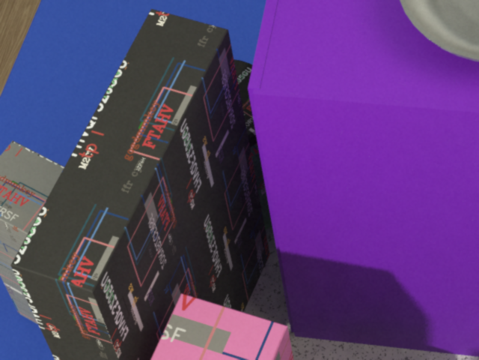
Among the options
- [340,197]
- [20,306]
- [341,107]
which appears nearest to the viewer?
[341,107]

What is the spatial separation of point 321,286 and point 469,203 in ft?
0.55

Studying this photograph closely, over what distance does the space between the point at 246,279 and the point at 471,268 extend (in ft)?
0.67

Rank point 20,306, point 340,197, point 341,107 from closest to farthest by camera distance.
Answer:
point 341,107 < point 340,197 < point 20,306

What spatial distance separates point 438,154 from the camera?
0.96m

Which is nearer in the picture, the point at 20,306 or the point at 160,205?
the point at 160,205

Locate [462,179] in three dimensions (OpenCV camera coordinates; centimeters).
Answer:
(13.8, 0.0, 97.9)

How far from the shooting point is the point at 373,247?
107.0 cm

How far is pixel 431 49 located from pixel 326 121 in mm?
76

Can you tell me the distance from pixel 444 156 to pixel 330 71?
8.8 cm

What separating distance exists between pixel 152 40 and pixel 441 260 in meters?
0.25

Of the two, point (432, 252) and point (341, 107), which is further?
point (432, 252)

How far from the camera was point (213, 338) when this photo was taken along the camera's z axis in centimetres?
99.1

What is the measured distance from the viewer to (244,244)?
46.17 inches

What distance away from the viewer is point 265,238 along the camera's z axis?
4.007 ft

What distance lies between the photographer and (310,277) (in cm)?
112.3

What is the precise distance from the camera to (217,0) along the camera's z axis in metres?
1.39

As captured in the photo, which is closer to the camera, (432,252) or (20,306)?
(432,252)

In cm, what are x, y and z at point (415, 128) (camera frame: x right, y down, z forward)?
(10.4, -3.1, 94.1)

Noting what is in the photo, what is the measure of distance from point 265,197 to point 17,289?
0.660ft

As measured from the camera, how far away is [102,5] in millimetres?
1404

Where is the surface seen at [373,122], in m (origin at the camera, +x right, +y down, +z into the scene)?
(0.080, -0.034, 0.943)

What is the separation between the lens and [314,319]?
117.7cm
